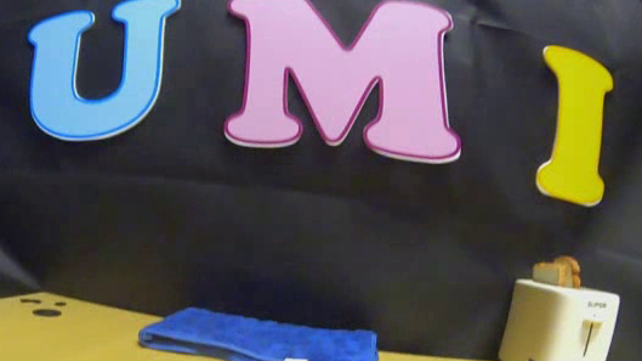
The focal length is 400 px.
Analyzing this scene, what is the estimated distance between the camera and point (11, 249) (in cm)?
65.3

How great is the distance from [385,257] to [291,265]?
0.161 m

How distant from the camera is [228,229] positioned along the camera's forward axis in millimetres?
648

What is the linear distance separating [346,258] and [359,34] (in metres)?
0.431

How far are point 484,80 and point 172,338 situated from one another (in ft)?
2.325

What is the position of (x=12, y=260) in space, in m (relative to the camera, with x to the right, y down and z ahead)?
(-0.685, 0.178, 0.652)

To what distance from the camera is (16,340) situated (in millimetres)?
372

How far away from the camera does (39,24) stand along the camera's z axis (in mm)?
637

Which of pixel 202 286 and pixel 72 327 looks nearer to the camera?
pixel 72 327

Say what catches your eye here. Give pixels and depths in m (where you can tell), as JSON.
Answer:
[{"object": "folded blue towel", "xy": [256, 347], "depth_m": 0.521}, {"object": "white toaster", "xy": [557, 336]}]

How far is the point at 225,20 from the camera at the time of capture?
2.115ft

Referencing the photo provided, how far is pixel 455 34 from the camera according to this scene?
0.629 meters

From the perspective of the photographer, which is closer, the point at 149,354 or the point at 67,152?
the point at 149,354

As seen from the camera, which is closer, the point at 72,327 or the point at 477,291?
the point at 72,327

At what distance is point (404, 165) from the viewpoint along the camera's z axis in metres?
0.635

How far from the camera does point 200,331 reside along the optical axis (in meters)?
0.548

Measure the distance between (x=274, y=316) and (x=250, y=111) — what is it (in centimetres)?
40.8

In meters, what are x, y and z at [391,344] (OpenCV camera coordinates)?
(0.143, 0.318, 0.637)
